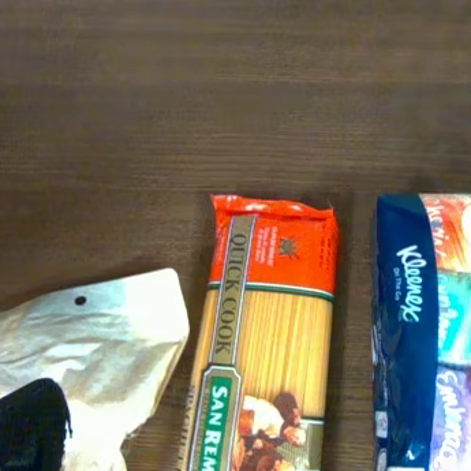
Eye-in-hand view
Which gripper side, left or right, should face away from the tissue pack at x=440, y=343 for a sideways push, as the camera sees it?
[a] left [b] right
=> a
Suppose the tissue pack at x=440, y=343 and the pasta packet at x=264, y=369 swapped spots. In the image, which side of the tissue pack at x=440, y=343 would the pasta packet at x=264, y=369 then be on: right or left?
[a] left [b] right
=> b
